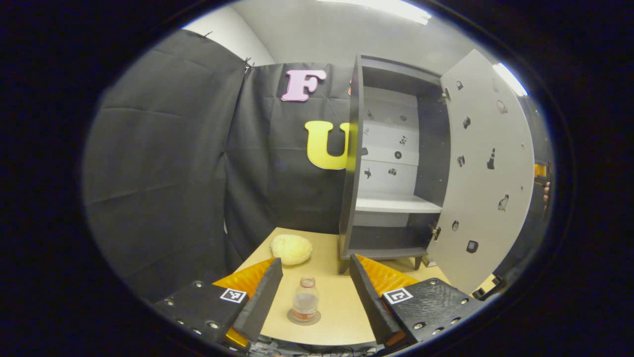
What is the distance between the camera and the spot at pixel column 206, row 83? Reply in plain English. Answer: Somewhere near 584 mm.
What is the distance between the camera and the spot at pixel column 194, row 243? Reply in plain English. Answer: Somewhere near 635 mm.
What is the distance between the camera and the spot at pixel column 326, row 180? Reply in plain English. Answer: Somewhere near 910 mm.
What is the distance between the camera and the spot at pixel column 355, row 236? Reply in plain English. Answer: Somewhere near 650 mm.
What is the distance between the camera and the spot at pixel column 408, row 214? Reply in plain English. Answer: Somewhere near 733 mm.
What is the distance between the camera and the spot at pixel column 380, row 250? Reply in plain English. Answer: Somewhere near 521 mm.
